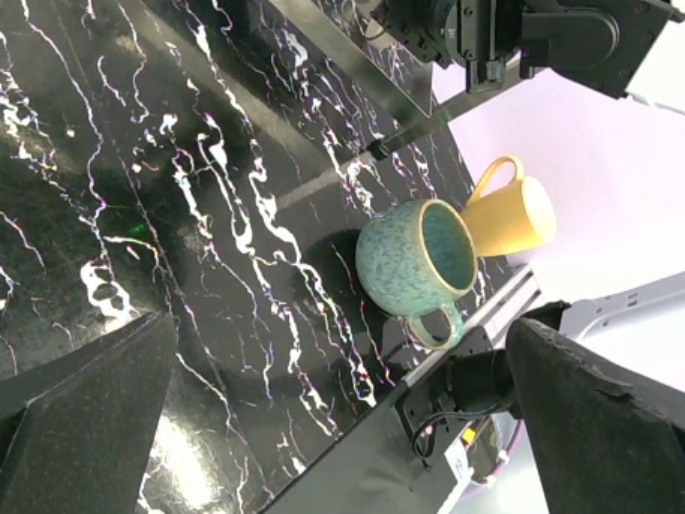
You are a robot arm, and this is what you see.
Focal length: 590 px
Say the depth of the spot at pixel (x=281, y=498). Use centimetres. Format: JSON
=> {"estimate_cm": 42.4}
Say the depth of the teal mug at (x=418, y=255). Use centimetres. Format: JSON
=> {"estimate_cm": 50.5}
Say the depth of the yellow mug at (x=514, y=209). Use centimetres. Format: JSON
=> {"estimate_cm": 66.5}
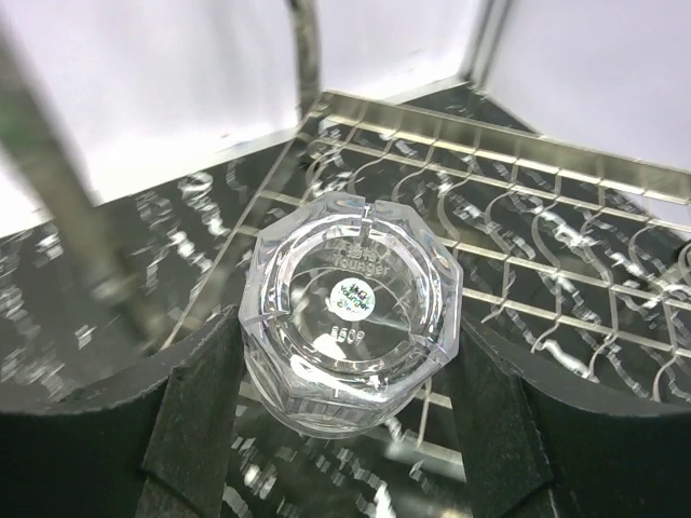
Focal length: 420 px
Say the depth of the spot at pixel (x=655, y=269). Use centimetres. Format: JSON
=> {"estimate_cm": 38.2}
Say the depth of the spot at pixel (x=607, y=247). Use centimetres. Format: JSON
=> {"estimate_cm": 39.4}
Say the depth of the spot at pixel (x=17, y=134). Use centimetres. Format: JSON
=> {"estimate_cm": 11.8}
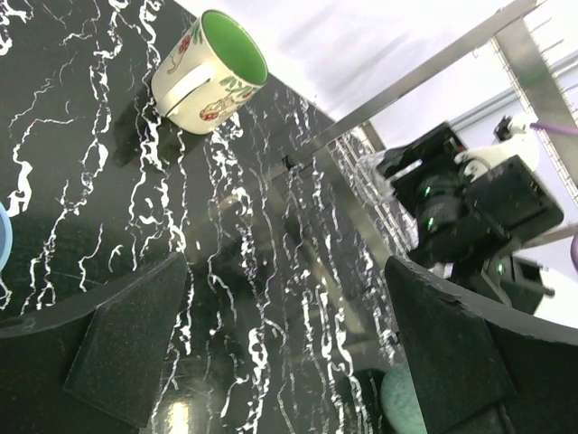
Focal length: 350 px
Say the depth of the teal mug at (x=401, y=403). Use centimetres. Format: JSON
=> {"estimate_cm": 49.2}
Say the depth of the spot at pixel (x=343, y=42). Use centimetres. Format: JSON
=> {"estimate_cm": 69.3}
Say the depth of the spot at pixel (x=142, y=283). Use centimetres. Format: JSON
=> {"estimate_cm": 10.7}
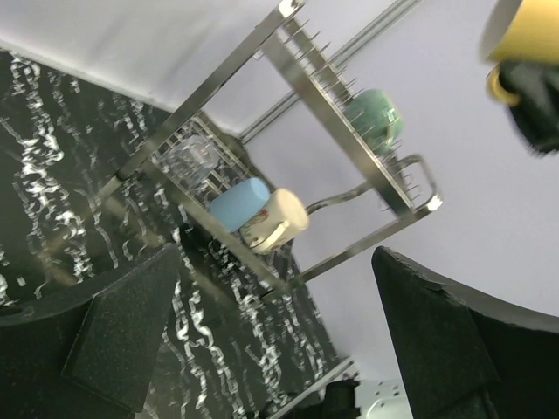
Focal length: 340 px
Say the depth of the teal mug at (x=374, y=116). Use centimetres. Format: JSON
=> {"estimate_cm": 60.0}
Say the depth of the spot at pixel (x=183, y=47). Use centimetres. Format: JSON
=> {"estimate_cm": 73.7}
Say the depth of the spot at pixel (x=198, y=406). Use centimetres. Format: JSON
=> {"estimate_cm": 49.8}
